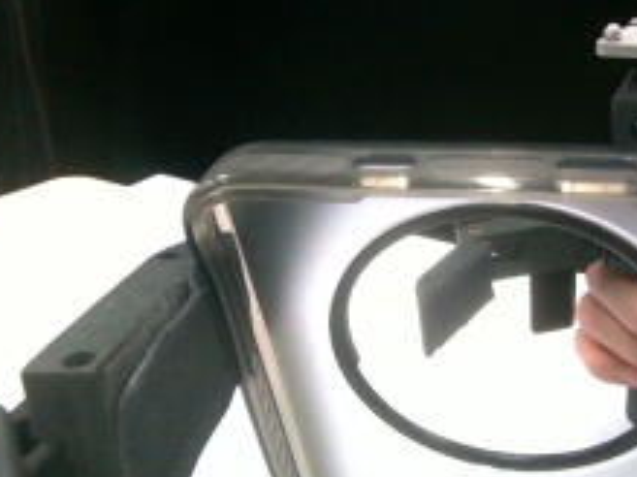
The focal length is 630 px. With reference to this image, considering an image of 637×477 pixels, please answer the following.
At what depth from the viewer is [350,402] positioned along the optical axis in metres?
0.089

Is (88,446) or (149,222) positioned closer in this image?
(88,446)

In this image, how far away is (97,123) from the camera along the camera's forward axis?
5.208 feet

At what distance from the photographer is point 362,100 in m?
1.290

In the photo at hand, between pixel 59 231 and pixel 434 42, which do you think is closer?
pixel 59 231

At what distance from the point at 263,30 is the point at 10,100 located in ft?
1.776

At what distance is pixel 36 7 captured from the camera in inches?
54.40

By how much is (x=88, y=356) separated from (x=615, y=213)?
0.190 ft

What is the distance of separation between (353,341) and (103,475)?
0.104 feet

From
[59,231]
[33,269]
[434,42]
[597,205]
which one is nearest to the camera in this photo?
[597,205]

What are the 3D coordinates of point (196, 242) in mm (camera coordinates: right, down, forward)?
(-15, 0, 82)

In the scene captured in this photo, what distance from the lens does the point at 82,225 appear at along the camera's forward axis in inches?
21.02

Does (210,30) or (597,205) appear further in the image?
(210,30)

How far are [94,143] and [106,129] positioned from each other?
0.045 m

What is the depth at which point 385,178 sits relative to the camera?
0.073 metres

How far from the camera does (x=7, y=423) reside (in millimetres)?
68

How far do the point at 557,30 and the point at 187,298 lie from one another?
111.6 cm

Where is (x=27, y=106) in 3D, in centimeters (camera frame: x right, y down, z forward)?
(-60.0, -28.1, 145.2)

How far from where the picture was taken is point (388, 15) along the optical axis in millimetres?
1197

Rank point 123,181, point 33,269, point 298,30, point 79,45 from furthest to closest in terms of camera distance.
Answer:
point 123,181
point 79,45
point 298,30
point 33,269

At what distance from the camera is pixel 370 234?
0.075 metres

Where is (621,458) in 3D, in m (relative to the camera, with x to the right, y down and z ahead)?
(0.042, 0.031, 0.082)

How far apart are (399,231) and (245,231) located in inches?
0.74
